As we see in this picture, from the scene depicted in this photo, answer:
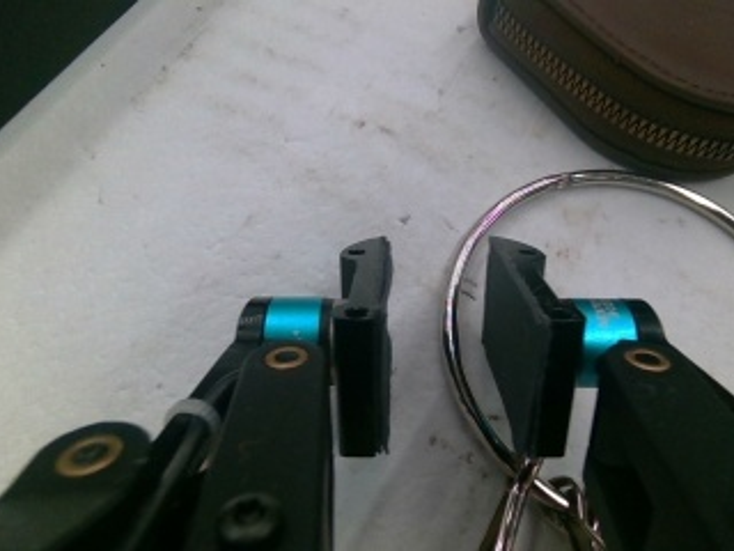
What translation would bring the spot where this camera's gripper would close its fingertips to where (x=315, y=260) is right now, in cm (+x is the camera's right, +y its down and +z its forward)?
(-2.8, -1.1, 0.5)

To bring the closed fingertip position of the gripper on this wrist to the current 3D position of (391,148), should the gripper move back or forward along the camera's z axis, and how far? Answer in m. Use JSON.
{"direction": "forward", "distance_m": 0.018}

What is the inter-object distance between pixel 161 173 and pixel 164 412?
0.059 metres

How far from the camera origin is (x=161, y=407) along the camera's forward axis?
0.105 m

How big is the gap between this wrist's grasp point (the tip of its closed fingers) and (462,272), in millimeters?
11

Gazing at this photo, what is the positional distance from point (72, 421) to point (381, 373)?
0.069 metres

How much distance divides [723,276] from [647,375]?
75mm

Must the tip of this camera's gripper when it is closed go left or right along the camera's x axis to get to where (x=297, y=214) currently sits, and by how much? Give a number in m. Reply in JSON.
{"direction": "left", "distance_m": 0.033}

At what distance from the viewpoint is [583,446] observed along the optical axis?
0.092m

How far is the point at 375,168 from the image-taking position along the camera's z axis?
128 mm

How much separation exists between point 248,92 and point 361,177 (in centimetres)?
4.1

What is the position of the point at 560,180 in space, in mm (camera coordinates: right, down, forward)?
(50, -24, 125)

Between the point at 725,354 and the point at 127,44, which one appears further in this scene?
the point at 127,44

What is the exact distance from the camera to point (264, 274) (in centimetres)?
11.7

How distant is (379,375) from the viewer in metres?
0.077

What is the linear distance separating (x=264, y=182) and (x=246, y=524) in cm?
9.5

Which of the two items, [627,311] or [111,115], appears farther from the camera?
[111,115]

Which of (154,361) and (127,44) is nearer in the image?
(154,361)

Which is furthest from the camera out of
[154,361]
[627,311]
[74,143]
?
[74,143]

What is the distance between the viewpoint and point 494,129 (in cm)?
13.3

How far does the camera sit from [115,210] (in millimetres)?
123

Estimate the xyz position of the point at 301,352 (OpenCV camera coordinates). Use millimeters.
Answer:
(-9, 11, 70)

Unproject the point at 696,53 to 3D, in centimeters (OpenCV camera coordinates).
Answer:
(7.4, -5.0, 10.7)

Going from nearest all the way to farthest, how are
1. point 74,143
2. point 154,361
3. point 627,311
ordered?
point 627,311, point 154,361, point 74,143

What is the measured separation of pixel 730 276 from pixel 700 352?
23 mm

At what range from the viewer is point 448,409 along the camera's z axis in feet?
0.344

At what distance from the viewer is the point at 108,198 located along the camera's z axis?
0.125 m
